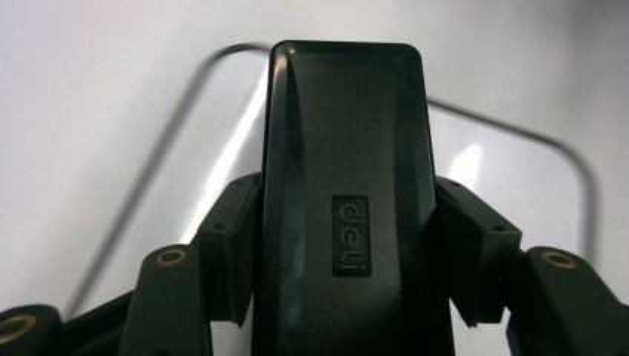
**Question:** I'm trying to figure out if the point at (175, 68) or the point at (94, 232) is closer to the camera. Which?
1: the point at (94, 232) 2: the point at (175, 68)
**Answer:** 1

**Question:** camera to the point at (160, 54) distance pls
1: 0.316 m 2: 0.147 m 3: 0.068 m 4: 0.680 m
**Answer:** 2

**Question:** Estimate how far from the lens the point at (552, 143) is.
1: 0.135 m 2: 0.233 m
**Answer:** 1

